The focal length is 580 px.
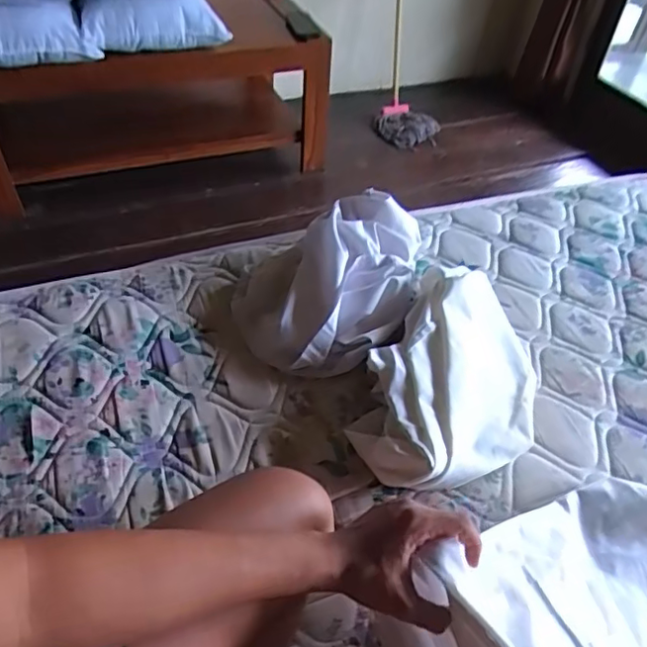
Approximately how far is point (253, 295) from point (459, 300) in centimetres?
31.3

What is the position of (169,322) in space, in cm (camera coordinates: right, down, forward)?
(-23.2, -0.2, 88.2)

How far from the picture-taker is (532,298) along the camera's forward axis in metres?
0.989

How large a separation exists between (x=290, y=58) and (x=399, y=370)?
5.480 ft

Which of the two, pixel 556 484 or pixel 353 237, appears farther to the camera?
pixel 353 237

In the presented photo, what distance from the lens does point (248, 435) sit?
2.458ft

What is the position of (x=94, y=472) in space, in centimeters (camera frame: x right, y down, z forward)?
(-27.3, 17.8, 68.6)

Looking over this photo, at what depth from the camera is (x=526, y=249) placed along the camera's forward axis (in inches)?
42.87

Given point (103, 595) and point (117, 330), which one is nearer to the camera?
point (103, 595)

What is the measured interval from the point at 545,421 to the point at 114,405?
22.71 inches

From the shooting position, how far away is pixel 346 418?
761mm

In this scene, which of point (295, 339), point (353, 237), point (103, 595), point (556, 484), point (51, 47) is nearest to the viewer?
point (103, 595)

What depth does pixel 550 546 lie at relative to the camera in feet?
2.023

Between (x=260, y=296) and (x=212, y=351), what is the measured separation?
0.117 m

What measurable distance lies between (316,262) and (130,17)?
1211 mm

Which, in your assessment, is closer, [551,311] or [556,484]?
[556,484]

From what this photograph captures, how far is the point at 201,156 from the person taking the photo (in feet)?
7.157

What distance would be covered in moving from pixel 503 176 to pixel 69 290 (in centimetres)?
204.2

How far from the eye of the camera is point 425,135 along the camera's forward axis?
2625mm

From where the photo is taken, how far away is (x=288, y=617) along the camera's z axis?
52.7 cm

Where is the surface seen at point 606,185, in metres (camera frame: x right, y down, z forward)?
(0.615, -0.298, 1.277)

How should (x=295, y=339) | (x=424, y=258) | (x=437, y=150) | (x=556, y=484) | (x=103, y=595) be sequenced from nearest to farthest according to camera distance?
(x=103, y=595) < (x=556, y=484) < (x=295, y=339) < (x=424, y=258) < (x=437, y=150)

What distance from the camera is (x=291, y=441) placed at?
2.437ft
